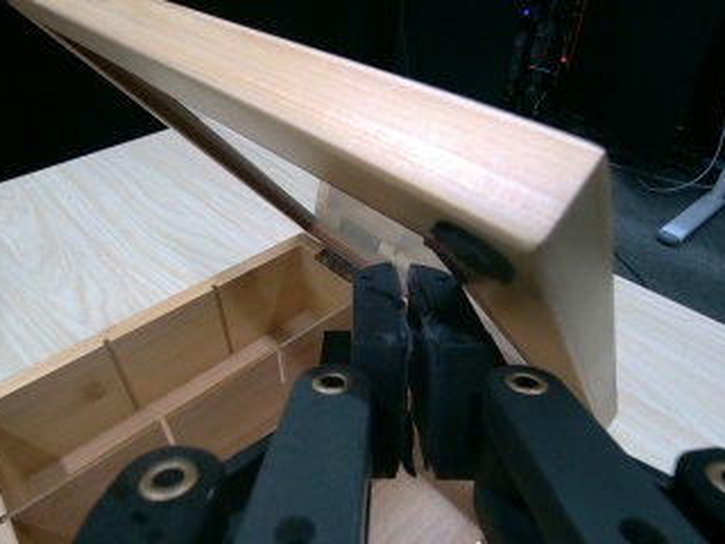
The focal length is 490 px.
[INFO] range to the spot at pixel 542,114: 2.16 m.
[INFO] range to the spot at pixel 114,409: 0.30 m.
[INFO] range to the spot at pixel 30,425: 0.27 m.
[INFO] range to the spot at pixel 60,198: 0.54 m.
